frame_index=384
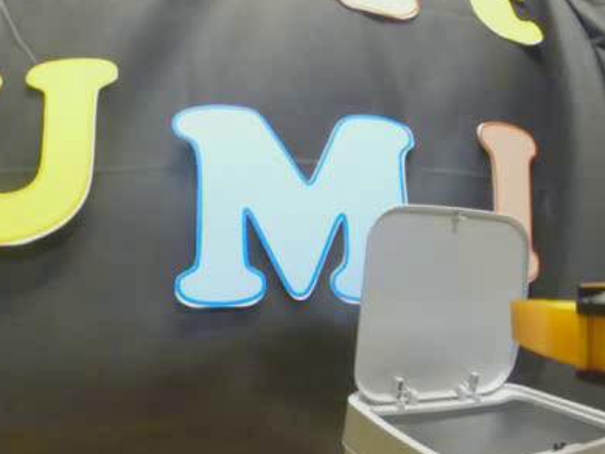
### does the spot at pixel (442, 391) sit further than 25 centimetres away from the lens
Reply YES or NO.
YES

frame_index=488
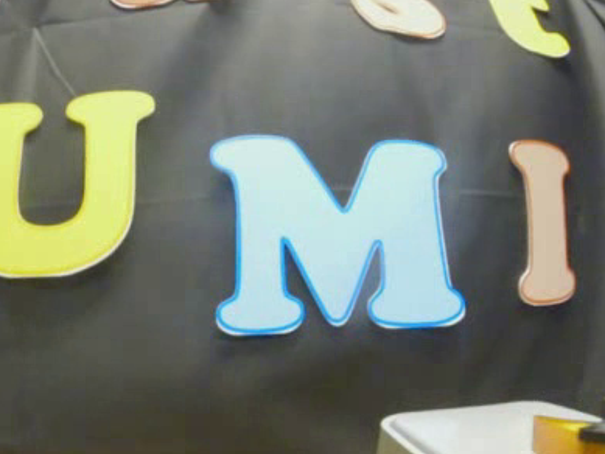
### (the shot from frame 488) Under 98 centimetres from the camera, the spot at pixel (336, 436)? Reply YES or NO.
YES

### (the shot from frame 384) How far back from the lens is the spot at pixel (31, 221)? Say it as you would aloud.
sixty-four centimetres

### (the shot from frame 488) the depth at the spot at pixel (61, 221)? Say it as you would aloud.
seventy centimetres

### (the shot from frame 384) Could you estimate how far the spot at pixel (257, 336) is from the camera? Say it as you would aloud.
seventy-five centimetres

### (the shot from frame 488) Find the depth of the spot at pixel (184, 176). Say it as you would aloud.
seventy-seven centimetres

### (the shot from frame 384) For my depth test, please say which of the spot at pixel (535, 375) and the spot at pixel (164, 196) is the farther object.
the spot at pixel (535, 375)

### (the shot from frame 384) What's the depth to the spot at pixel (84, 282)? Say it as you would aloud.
sixty-six centimetres

